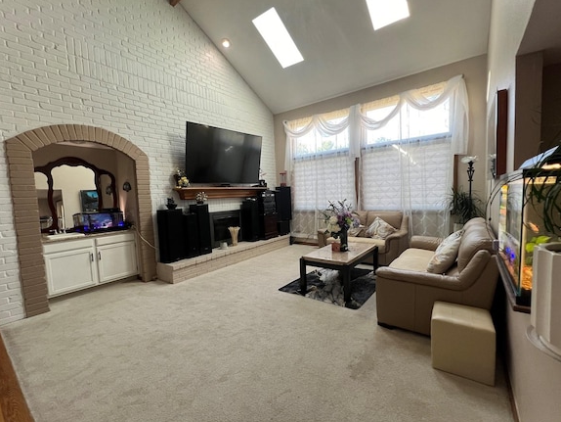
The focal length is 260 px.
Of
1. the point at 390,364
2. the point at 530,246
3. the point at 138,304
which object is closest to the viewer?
the point at 530,246

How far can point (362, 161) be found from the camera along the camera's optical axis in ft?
17.5

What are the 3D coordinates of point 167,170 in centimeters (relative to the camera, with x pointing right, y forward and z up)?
(-189, 429, 67)

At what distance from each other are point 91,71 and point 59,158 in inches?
58.0

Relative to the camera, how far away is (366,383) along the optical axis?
1.75m

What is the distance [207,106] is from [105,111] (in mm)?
1852

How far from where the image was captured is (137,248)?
4.00 meters

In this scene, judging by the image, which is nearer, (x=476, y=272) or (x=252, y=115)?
(x=476, y=272)

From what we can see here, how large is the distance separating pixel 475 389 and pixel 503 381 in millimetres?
236

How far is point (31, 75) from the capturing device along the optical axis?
9.56 feet

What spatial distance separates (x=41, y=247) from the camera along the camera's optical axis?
2.97m

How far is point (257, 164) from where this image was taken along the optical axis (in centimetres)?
575

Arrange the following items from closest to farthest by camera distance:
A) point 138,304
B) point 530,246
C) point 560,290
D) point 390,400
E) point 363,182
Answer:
point 560,290
point 530,246
point 390,400
point 138,304
point 363,182

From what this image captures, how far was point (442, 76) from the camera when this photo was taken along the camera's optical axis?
453 centimetres

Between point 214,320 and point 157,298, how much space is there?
1093 millimetres

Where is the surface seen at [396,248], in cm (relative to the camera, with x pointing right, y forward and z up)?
(185, 424, -60)

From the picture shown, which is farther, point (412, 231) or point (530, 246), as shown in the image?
point (412, 231)

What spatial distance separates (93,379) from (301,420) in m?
1.53

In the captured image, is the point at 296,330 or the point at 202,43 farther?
the point at 202,43

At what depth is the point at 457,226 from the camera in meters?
4.38

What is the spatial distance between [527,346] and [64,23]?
526 cm

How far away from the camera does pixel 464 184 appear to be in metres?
4.44

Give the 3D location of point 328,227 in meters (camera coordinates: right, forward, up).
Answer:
(0.63, 3.47, -0.22)
